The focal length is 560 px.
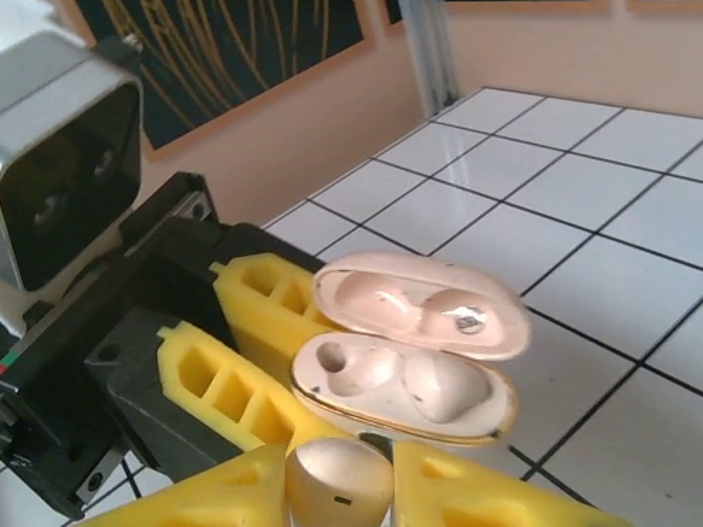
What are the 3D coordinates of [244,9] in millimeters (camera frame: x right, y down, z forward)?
(-120, -285, 625)

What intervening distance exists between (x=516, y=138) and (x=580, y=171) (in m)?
0.10

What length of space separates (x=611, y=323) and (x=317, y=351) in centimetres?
31.7

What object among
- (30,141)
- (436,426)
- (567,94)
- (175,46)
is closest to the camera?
(30,141)

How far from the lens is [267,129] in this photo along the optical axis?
68.7 cm

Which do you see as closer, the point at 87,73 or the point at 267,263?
the point at 87,73

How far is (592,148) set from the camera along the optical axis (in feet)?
1.88

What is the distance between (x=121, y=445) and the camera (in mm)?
164

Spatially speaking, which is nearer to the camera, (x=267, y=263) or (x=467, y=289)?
(x=467, y=289)

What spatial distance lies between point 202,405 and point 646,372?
0.32 metres

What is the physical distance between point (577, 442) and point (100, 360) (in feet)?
0.94

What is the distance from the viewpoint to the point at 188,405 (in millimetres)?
129

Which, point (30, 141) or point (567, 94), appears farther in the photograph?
point (567, 94)

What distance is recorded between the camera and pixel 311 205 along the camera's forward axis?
0.65 metres

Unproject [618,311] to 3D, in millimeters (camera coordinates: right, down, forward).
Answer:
(187, 34, 399)

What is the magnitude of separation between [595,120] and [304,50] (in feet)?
1.13

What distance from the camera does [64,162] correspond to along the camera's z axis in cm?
10.9

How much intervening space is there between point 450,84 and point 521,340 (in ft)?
2.41

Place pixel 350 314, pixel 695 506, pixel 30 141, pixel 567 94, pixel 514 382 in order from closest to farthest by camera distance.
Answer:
pixel 30 141, pixel 350 314, pixel 695 506, pixel 514 382, pixel 567 94

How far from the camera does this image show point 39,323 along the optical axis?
0.466ft

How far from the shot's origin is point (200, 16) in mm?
599

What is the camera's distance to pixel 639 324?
386 mm

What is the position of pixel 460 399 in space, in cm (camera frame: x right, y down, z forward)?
(2.3, 2.9, 11.9)
